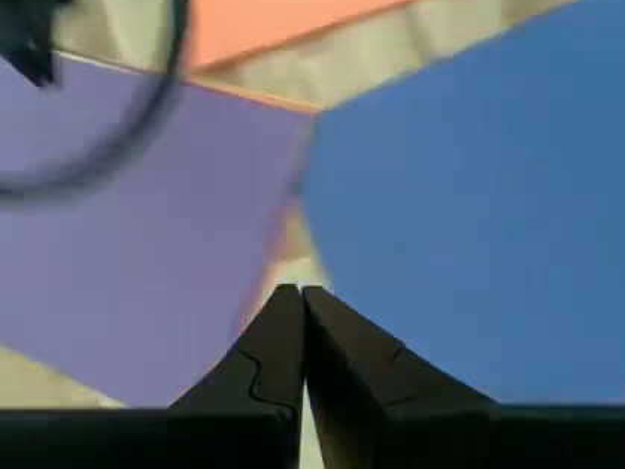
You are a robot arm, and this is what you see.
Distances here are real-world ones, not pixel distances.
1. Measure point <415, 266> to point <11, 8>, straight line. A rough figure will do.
26 cm
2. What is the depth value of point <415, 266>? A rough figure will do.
32 cm
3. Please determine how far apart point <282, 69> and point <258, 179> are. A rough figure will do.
9 cm
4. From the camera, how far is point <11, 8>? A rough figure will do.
17 cm
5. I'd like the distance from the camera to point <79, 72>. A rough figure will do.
38 cm
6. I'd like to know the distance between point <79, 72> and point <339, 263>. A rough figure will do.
26 cm
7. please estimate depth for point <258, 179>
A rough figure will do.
35 cm
